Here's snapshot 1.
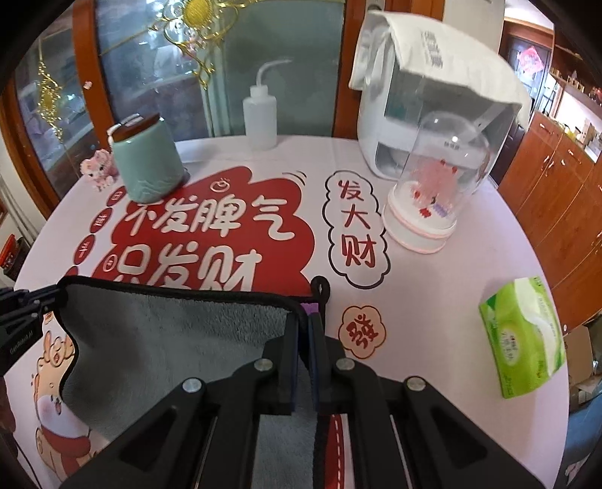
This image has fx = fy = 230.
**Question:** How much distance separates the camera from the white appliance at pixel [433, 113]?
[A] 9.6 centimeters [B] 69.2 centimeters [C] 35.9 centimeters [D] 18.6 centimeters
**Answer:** D

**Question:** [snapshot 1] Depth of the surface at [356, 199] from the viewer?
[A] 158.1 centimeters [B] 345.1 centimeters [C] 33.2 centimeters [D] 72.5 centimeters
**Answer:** C

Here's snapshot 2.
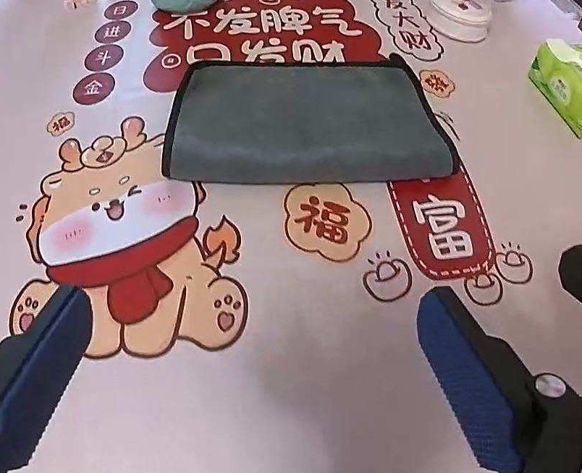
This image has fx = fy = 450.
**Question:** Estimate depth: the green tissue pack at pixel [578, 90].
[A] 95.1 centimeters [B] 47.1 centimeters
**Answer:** B

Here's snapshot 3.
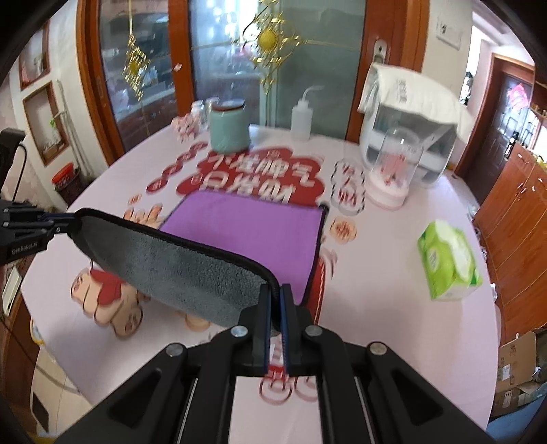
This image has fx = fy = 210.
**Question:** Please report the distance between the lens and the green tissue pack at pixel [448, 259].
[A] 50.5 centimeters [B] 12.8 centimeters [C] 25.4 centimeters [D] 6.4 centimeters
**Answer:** C

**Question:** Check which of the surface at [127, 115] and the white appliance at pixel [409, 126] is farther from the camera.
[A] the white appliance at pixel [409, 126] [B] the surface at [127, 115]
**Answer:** B

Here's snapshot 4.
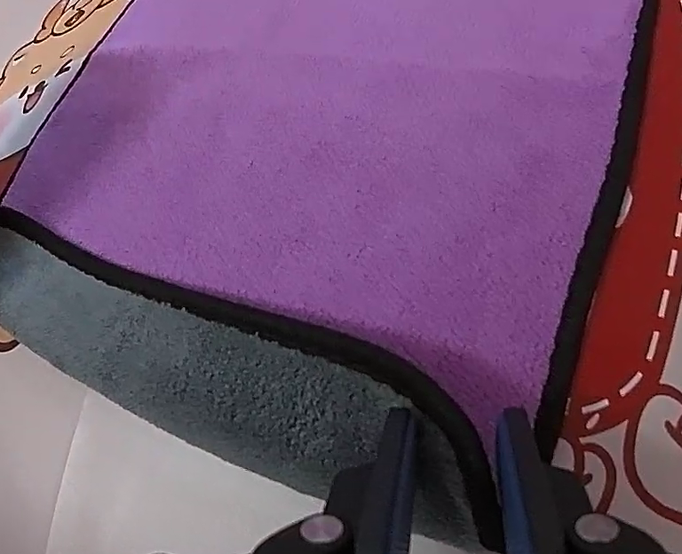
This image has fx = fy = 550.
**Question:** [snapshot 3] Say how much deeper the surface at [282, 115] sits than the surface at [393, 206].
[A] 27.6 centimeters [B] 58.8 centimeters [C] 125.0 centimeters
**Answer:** A

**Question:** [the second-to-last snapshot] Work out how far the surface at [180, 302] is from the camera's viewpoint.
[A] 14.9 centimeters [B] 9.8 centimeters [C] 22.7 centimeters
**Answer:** A

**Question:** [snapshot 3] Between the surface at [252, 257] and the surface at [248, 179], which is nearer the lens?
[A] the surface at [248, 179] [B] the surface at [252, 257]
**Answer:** B

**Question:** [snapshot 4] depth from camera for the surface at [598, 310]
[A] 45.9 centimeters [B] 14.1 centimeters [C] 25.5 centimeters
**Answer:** B

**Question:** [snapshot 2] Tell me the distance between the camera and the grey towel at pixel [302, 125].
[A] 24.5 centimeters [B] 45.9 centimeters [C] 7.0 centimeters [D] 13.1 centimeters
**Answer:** B

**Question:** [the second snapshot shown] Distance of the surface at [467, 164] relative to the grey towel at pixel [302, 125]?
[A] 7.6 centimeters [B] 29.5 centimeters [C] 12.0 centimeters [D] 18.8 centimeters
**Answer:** D

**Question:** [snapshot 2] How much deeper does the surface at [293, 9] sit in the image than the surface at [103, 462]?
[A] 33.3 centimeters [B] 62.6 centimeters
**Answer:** A

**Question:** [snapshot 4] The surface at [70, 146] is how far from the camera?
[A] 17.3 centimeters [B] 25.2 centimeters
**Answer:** B

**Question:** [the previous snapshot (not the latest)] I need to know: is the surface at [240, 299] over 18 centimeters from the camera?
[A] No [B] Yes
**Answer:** A

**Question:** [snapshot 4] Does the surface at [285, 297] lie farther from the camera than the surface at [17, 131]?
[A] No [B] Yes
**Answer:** A

